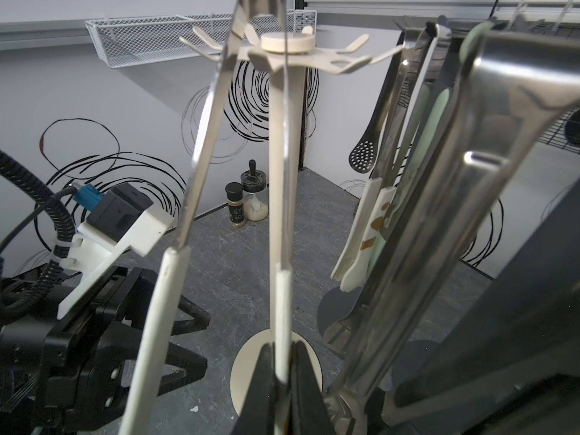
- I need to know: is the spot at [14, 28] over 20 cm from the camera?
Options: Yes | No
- Yes
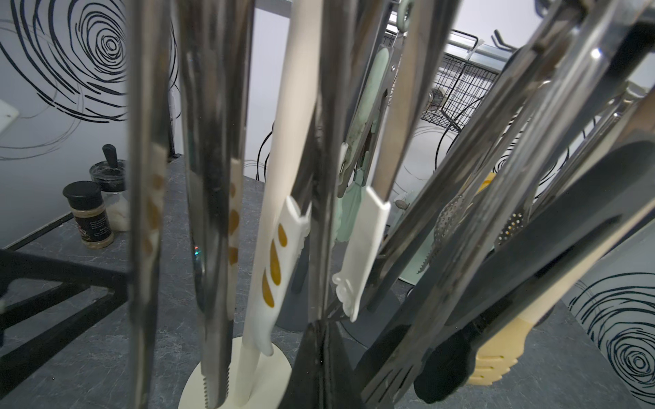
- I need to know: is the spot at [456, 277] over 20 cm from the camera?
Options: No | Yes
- No
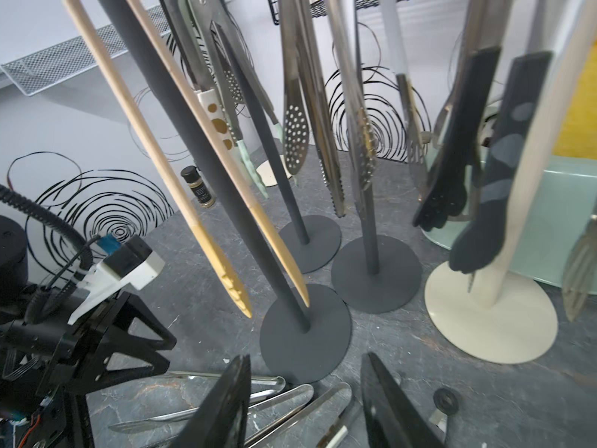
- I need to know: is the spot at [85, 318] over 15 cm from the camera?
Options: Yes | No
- Yes
